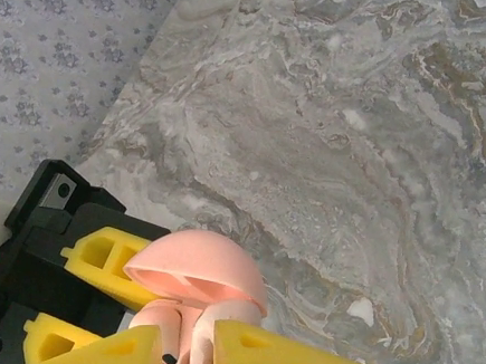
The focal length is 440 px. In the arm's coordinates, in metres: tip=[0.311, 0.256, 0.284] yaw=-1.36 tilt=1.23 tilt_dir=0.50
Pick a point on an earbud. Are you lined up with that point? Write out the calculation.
Earbud: pixel (165, 317)
Going straight down, the gripper lands: below the image
Offset right in the image ≈ -0.023 m
Offset up in the image ≈ 0.016 m
Image right, in the arm's axes = (cos(yaw), sin(yaw)) = (cos(-1.36), sin(-1.36)) = (0.209, -0.978)
Image up, in the arm's axes = (-sin(yaw), cos(yaw)) = (0.978, 0.209)
Move = offset right × image right + offset up × image up = -0.023 × (0.209, -0.978) + 0.016 × (0.978, 0.209) = (0.011, 0.026) m
Target = tip + move = (0.311, 0.256) + (0.011, 0.026) = (0.322, 0.282) m
Length of the move = √(0.011² + 0.026²) = 0.028 m
Lined up (within 0.02 m)? 0.028 ≥ 0.02, so no
